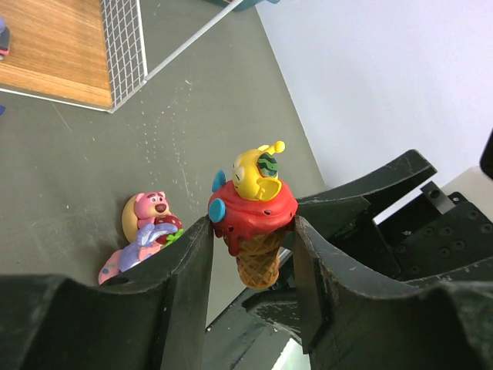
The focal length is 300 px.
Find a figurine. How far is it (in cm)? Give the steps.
Position in the image: (144, 208)
Endpoints: (125, 234), (169, 209)
Size in pixels = sqrt((169 - 125)**2 + (234 - 209)**2) = 51 px
Physical size ~ 5.1 cm
Depth = focal length * physical size / size in pixels = 300 * 5.1 / 51 = 30.0 cm
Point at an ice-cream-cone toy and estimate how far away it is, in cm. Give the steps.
Position in the image: (252, 206)
Endpoints: (214, 227), (297, 209)
Size in pixels = sqrt((297 - 214)**2 + (227 - 209)**2) = 85 px
Physical size ~ 3.8 cm
Depth = focal length * physical size / size in pixels = 300 * 3.8 / 85 = 13.4 cm
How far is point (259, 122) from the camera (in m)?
0.578
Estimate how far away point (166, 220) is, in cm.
30.2
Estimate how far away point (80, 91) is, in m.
0.306
